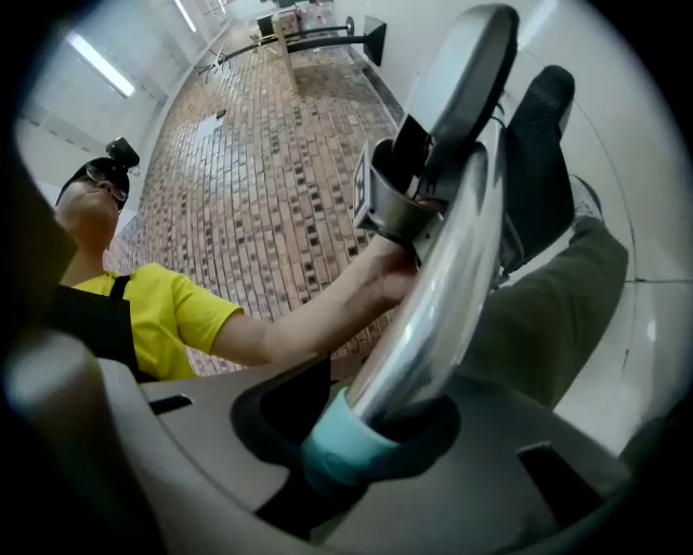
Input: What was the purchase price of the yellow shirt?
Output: The purchase price of the shirt cannot be determined from the photo.
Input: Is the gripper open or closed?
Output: It is not possible to tell with certainty from this photo whether the gripper is open or closed.
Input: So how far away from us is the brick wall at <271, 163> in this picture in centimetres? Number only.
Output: 79.6
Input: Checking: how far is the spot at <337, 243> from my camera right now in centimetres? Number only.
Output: 79.5
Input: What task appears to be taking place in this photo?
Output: Handling or adjusting a metal-framed apparatus.
